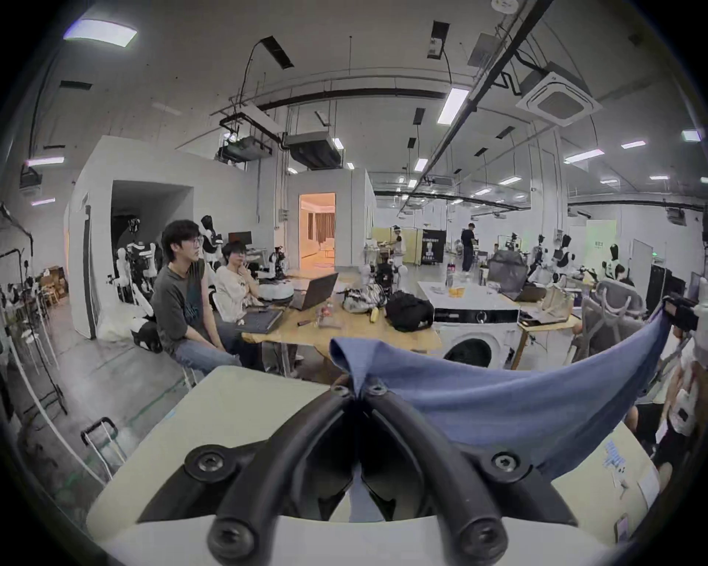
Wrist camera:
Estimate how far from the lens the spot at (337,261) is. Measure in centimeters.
601
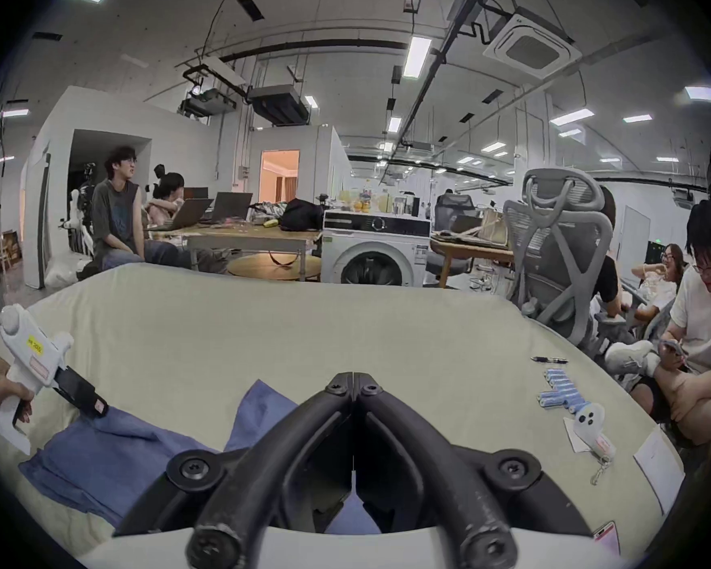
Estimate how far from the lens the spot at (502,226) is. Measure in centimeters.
114
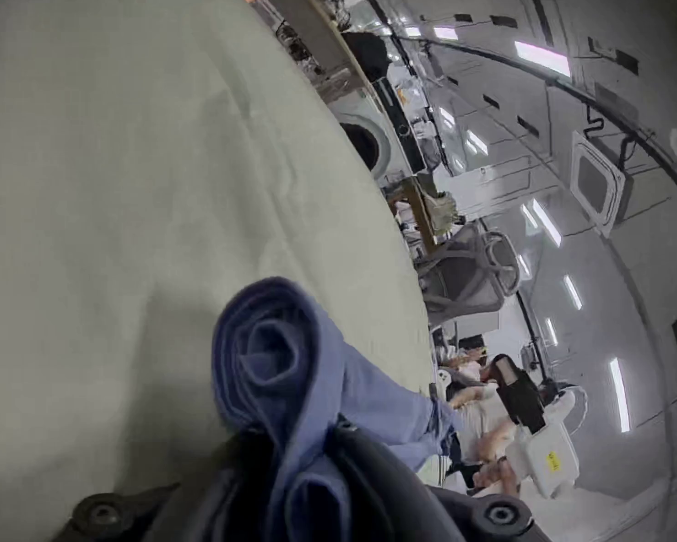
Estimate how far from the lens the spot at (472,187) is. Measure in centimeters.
610
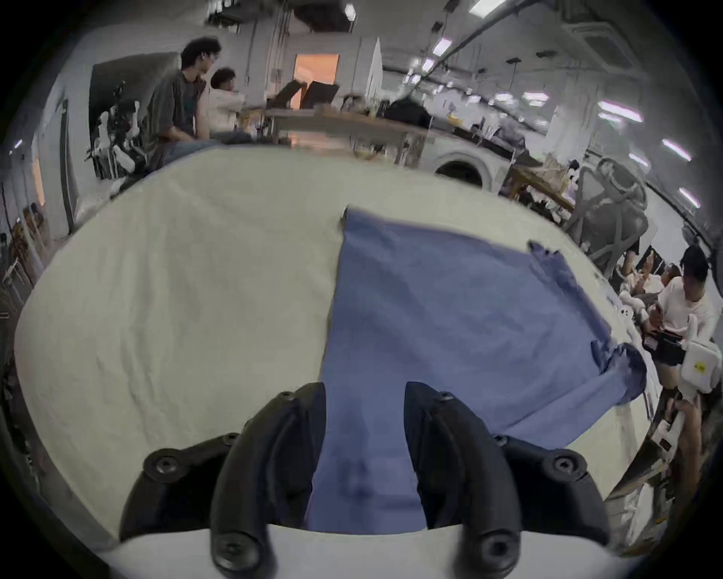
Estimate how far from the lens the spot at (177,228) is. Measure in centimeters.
25
